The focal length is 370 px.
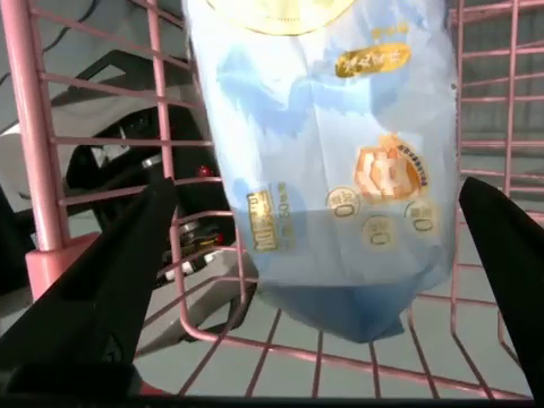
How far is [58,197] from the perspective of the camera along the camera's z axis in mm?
137

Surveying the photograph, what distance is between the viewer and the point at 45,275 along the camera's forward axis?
135mm

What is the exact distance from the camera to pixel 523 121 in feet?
2.077

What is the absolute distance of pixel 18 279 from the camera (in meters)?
0.307

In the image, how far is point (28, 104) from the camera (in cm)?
13.1

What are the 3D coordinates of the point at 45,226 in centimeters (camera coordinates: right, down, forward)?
(-8.0, 0.8, 13.5)

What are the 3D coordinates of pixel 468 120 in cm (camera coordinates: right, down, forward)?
(36.6, -15.5, 67.0)

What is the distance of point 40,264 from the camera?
13.4 centimetres

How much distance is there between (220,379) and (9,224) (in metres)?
0.669

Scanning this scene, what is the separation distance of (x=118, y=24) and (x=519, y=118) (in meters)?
0.945

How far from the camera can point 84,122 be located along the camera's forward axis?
758mm

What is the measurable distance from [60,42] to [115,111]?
21.12 inches

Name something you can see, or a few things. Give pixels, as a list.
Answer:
- blue pack [323,147]

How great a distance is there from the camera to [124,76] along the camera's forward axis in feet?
2.404
